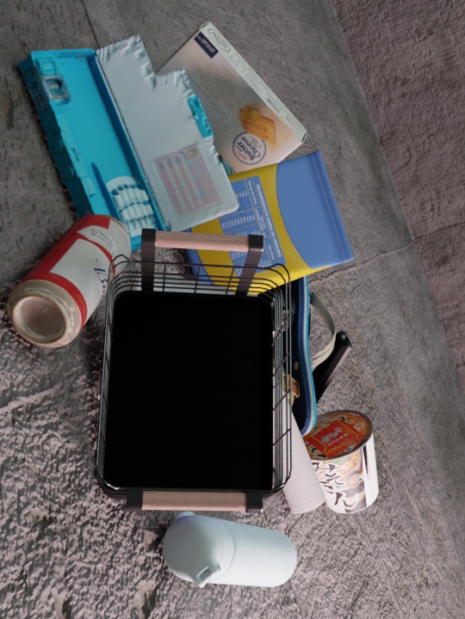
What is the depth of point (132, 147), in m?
0.997
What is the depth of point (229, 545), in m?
0.826
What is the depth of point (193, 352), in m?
0.650
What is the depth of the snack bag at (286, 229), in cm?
105.6
